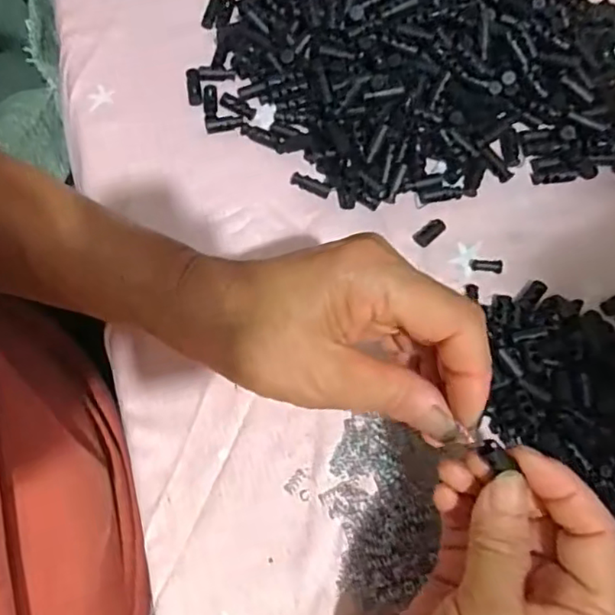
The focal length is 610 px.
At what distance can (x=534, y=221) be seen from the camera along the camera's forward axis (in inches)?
15.52

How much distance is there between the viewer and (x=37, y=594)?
0.829 ft

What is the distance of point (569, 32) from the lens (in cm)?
41.6

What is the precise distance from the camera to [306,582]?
0.312m

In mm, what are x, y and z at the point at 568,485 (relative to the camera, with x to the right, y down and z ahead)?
(99, 69, 251)

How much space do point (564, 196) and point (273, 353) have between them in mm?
254

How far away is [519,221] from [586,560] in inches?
8.29

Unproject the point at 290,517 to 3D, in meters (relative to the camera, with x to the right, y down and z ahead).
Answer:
(-0.011, 0.110, 0.322)

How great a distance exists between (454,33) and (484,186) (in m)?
0.097

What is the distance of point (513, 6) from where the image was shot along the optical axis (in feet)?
1.353

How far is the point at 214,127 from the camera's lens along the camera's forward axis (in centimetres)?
39.3

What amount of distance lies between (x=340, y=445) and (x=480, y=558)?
10.5 cm

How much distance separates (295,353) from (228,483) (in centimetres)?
12.2

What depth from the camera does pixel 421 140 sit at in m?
0.386

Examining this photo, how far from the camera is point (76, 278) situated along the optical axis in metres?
0.268

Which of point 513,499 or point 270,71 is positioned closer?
point 513,499

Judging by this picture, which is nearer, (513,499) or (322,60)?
(513,499)

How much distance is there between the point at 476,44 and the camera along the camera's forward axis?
1.276 feet

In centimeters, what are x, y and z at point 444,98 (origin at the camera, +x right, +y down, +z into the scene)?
(8.2, -13.1, 39.3)

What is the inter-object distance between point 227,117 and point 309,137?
5.6 cm
